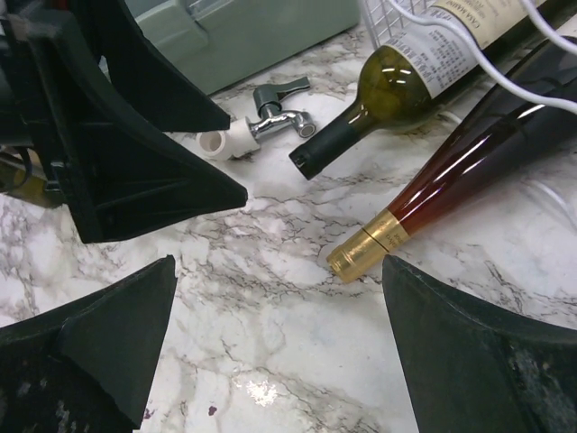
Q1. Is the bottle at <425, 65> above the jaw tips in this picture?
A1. yes

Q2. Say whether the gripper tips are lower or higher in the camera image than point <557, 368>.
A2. higher

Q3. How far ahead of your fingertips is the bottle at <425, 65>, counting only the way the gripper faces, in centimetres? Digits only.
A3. 17.3

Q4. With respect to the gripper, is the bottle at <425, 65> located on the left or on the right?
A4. right

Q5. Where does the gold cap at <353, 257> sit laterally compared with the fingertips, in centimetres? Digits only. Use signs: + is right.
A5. +5.4

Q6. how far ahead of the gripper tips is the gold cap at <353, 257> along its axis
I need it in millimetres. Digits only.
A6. 71

